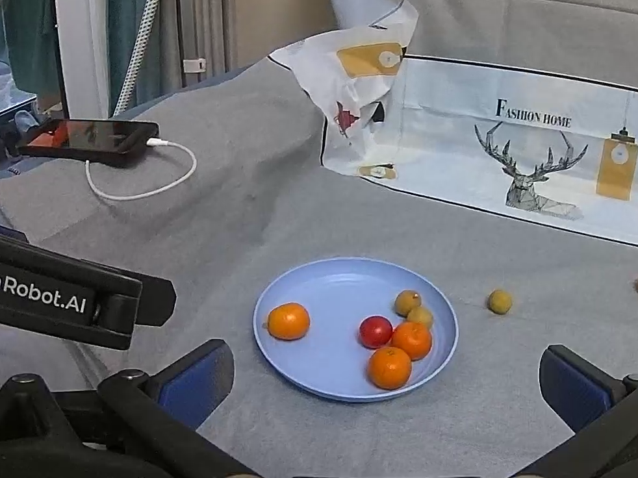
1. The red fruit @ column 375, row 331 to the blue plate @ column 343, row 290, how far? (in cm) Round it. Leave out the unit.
8
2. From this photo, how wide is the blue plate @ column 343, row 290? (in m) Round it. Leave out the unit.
0.19
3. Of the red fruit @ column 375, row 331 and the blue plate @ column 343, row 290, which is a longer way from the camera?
blue plate
